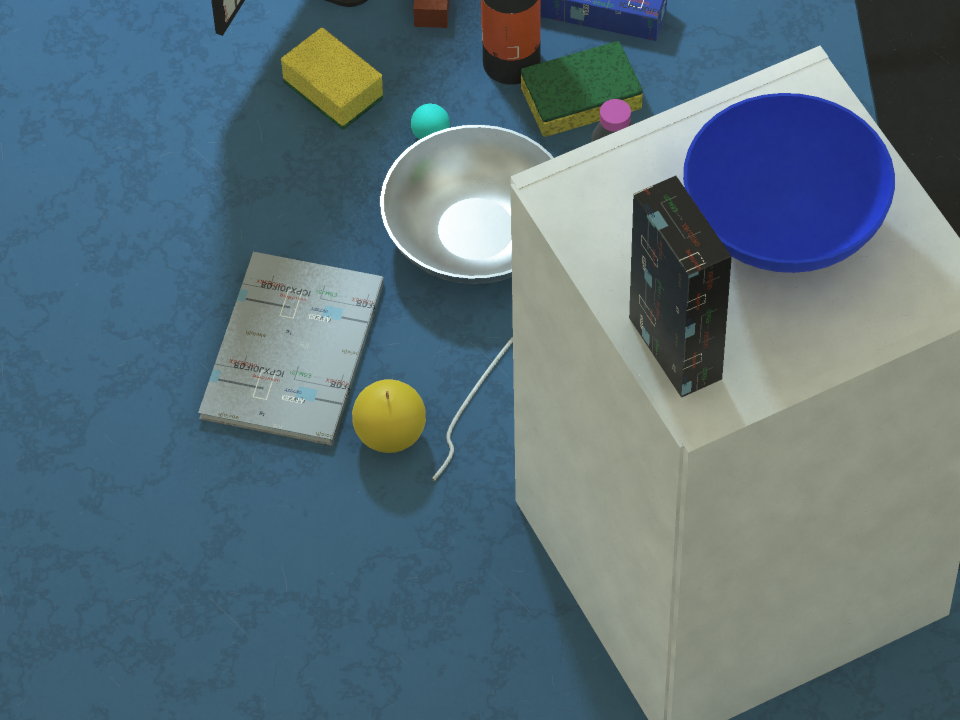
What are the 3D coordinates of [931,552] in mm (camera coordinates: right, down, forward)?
(402, 171, 3024)

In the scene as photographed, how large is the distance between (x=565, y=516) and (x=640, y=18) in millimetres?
660

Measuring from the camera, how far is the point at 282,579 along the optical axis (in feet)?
10.446

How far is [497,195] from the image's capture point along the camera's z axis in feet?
11.215

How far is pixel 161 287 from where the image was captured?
11.055 ft

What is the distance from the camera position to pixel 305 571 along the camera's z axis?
3188mm

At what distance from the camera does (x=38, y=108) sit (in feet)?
11.468

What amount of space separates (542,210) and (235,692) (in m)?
0.606

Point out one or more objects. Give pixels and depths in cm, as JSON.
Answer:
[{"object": "ball", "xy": [429, 120], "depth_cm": 343.1}, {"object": "bowl", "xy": [458, 201], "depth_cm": 341.6}]

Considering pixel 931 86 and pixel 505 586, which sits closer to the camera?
pixel 505 586

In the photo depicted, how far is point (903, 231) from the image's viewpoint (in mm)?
2772

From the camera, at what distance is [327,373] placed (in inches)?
129.76

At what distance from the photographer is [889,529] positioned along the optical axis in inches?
115.94

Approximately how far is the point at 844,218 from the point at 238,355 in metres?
0.764

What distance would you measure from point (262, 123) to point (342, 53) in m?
0.109

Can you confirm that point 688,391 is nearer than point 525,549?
Yes

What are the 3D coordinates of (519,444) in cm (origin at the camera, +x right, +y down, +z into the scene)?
(3.6, 7.8, 312.6)

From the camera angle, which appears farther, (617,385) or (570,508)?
(570,508)
